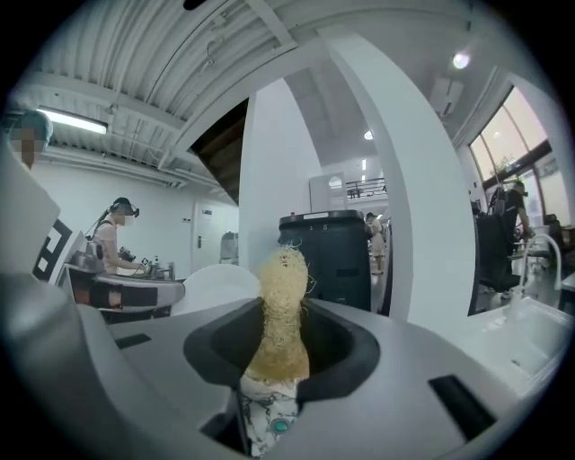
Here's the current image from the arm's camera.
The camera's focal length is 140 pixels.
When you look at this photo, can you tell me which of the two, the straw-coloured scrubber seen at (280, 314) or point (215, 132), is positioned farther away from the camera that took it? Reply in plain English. Comparing how far the straw-coloured scrubber seen at (280, 314) and point (215, 132) are from the camera, the farther is point (215, 132).
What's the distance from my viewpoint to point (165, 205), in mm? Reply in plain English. The range from the camera to point (165, 205) is 2397 millimetres.
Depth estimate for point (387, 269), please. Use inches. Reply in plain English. Point (387, 269) appears at a camera distance of 31.9 inches.
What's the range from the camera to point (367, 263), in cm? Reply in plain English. Point (367, 263) lies at roughly 64.6 centimetres from the camera.
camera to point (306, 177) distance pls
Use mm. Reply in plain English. Looking through the camera, point (306, 177) is about 2009 millimetres away.
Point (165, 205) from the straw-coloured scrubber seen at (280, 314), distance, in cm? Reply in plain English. The estimated distance from the straw-coloured scrubber seen at (280, 314) to point (165, 205) is 352.4 centimetres.
